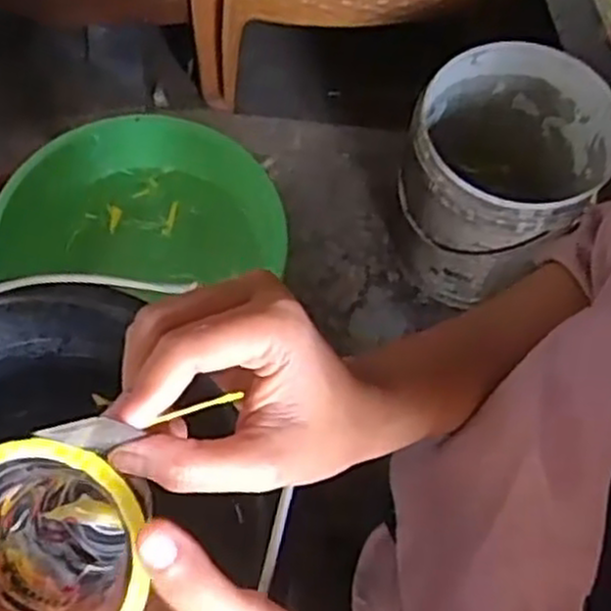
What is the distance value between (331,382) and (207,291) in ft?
0.177

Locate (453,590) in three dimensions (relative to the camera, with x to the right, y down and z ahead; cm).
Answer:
(6.4, 12.4, 33.2)

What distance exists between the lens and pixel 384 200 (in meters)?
1.532

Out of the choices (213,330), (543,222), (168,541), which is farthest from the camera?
(543,222)

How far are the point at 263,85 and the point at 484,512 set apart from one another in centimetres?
138.0

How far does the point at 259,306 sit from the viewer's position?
0.255 m

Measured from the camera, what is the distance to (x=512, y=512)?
0.995 feet

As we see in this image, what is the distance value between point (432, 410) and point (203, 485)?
0.354 feet

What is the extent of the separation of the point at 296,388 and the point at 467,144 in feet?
4.060

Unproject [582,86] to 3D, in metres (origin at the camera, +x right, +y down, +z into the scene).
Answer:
(0.444, -0.350, 1.283)

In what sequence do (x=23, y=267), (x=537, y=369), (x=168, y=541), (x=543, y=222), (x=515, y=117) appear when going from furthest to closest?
(x=515, y=117), (x=543, y=222), (x=23, y=267), (x=537, y=369), (x=168, y=541)

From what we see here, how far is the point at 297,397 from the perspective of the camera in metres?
0.263

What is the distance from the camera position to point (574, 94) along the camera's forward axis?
4.277 feet

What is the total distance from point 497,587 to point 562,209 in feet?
2.946

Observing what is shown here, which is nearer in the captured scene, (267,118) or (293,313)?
(293,313)

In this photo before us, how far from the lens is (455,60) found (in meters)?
1.252

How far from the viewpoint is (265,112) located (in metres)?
1.632

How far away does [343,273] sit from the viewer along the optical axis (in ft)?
4.858

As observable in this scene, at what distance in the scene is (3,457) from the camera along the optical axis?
0.779 feet

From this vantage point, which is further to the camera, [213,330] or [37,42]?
[37,42]

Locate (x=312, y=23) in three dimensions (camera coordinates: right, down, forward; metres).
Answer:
(0.012, -0.479, 1.351)

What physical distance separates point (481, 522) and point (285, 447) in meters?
0.110

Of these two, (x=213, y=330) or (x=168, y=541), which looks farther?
(x=213, y=330)
